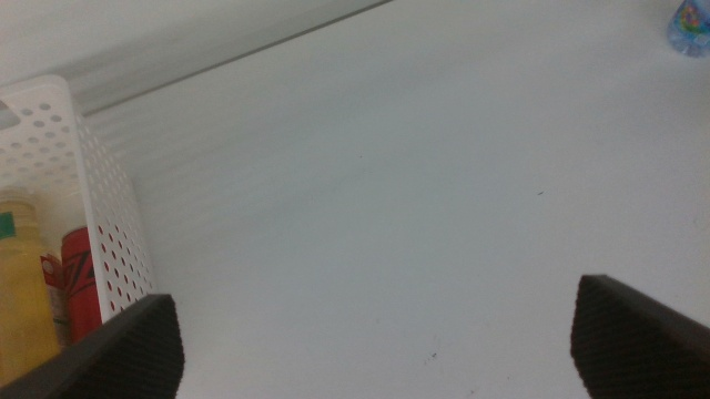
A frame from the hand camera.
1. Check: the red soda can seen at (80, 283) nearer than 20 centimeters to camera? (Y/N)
N
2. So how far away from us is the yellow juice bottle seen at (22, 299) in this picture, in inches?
16 inches
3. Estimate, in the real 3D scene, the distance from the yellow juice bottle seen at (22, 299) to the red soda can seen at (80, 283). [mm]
48 millimeters
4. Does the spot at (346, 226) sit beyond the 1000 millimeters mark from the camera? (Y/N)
N
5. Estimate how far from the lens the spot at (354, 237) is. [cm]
49 centimeters
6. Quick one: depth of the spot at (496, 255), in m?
0.48 meters
